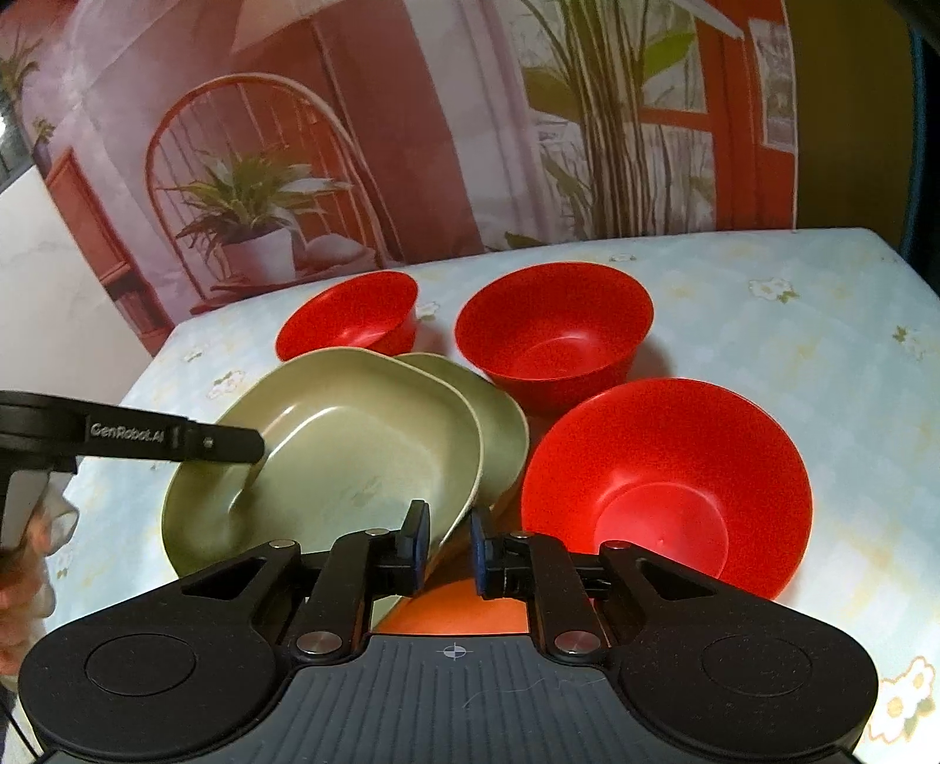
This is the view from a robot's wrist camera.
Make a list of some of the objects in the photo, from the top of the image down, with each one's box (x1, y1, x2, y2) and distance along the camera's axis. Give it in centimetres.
1. red bowl: [455, 263, 653, 415]; 30.0 cm
2. red bowl: [275, 271, 418, 361]; 36.3 cm
3. red bowl: [522, 379, 812, 598]; 18.8 cm

